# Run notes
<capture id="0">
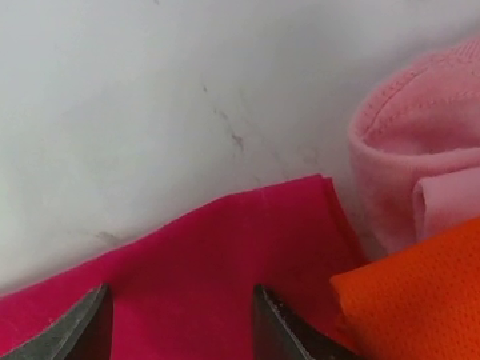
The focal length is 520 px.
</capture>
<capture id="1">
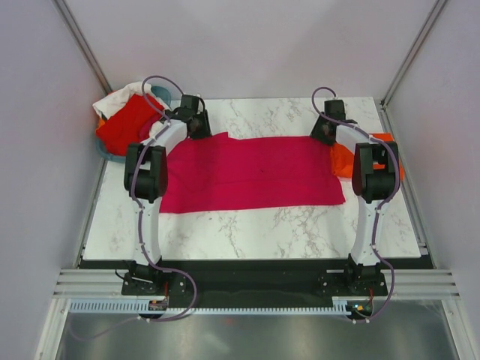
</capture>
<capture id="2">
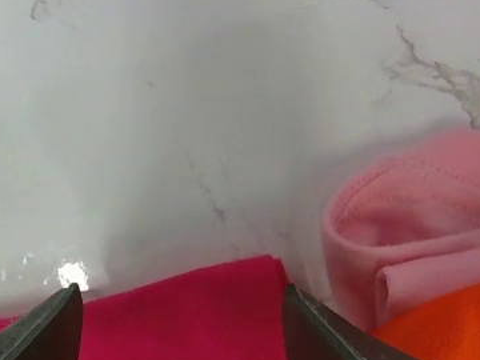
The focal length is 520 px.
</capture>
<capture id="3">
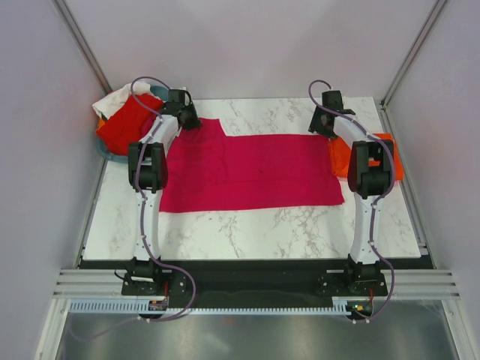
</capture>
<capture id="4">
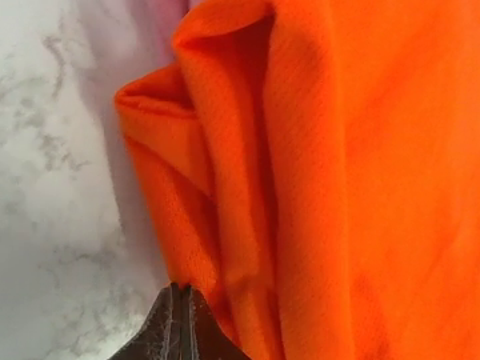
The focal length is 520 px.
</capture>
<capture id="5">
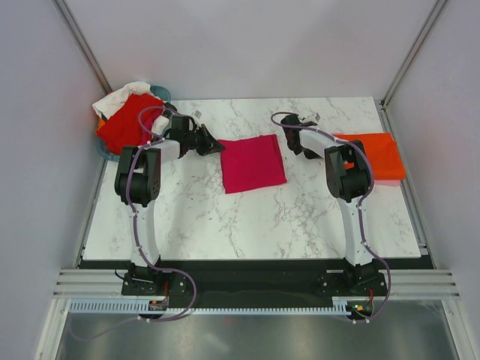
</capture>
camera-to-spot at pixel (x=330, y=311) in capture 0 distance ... 0.15 metres
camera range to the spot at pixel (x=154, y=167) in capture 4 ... 0.13 metres
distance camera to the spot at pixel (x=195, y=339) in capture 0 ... 0.16 metres
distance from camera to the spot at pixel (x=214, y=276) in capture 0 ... 0.15 metres
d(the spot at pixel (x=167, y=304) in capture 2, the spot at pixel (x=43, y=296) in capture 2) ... 0.04 metres
